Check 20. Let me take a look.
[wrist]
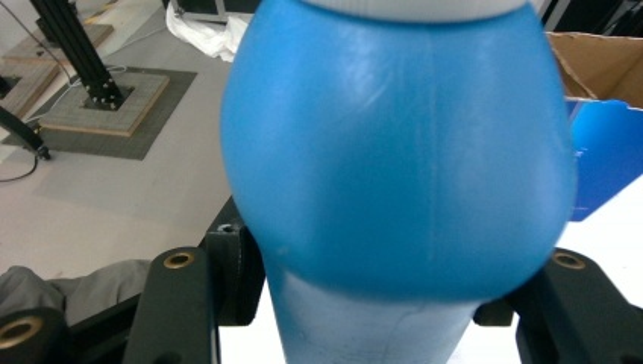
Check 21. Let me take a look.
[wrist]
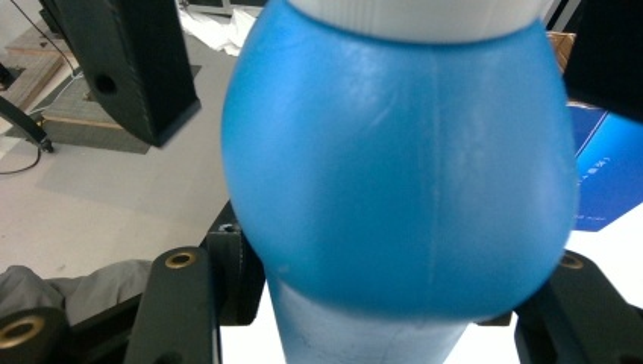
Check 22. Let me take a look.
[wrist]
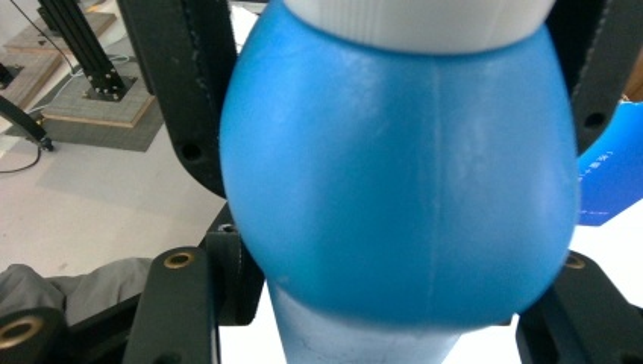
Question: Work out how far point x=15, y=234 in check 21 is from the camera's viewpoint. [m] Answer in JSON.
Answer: {"result_m": 1.079}

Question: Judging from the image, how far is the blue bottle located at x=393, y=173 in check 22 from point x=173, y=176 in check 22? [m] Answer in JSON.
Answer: {"result_m": 1.298}

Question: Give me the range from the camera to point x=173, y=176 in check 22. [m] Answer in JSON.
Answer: {"result_m": 1.222}

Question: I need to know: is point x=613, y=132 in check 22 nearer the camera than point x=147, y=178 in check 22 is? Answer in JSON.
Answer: {"result": true}

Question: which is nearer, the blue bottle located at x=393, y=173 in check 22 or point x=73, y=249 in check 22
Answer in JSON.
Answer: {"result": "blue bottle located at x=393, y=173 in check 22"}

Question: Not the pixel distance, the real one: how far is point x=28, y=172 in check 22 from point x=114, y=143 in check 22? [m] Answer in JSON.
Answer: {"result_m": 0.310}

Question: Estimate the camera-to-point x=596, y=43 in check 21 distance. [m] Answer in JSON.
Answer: {"result_m": 0.069}

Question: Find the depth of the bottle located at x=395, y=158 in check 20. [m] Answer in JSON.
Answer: {"result_m": 0.048}

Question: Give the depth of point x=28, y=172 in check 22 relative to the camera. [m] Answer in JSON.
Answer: {"result_m": 1.232}

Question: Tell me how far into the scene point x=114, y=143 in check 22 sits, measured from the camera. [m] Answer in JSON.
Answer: {"result_m": 1.320}

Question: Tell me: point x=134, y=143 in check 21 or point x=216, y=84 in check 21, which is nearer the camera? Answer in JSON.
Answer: {"result": "point x=134, y=143 in check 21"}

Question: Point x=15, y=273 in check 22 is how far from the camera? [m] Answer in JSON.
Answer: {"result_m": 0.388}

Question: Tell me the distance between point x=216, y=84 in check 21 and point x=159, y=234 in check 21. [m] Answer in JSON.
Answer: {"result_m": 0.802}

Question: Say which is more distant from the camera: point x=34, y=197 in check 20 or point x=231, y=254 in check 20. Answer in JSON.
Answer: {"result": "point x=34, y=197 in check 20"}

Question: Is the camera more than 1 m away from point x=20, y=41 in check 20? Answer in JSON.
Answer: {"result": true}

